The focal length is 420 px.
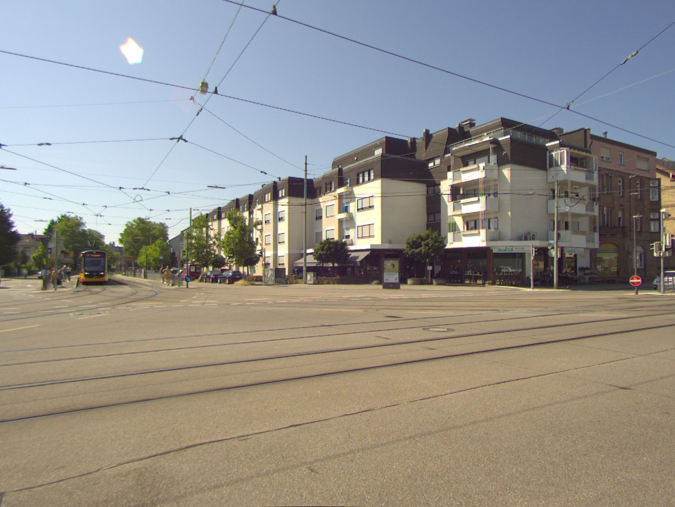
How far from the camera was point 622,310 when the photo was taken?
47.3 feet

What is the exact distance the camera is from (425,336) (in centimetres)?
910

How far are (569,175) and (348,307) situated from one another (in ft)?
106

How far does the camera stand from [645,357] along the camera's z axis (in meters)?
7.02

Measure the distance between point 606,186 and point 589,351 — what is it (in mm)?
45564

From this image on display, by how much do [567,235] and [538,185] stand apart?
4.94 meters

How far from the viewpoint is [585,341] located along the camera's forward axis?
27.9 feet

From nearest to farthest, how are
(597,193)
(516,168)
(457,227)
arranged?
(516,168) → (457,227) → (597,193)

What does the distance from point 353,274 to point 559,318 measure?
93.0 ft

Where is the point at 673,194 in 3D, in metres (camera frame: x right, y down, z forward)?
(41.82, -6.98, 54.06)

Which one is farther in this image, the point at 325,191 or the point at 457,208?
the point at 325,191

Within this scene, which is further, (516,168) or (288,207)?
(288,207)

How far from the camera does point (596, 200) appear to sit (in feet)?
145

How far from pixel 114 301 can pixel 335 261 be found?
27.0m

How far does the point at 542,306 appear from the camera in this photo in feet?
52.5

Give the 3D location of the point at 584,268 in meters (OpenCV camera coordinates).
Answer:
(23.65, 1.43, 41.22)

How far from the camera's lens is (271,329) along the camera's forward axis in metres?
9.78

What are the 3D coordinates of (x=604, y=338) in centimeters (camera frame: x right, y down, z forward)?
(558, 170, 900)

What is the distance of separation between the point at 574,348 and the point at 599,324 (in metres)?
4.03

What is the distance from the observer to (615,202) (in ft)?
152

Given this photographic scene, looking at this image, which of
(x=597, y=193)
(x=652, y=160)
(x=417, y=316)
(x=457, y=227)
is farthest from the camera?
(x=652, y=160)

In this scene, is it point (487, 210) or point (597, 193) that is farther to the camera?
point (597, 193)

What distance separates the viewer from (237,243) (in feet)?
143
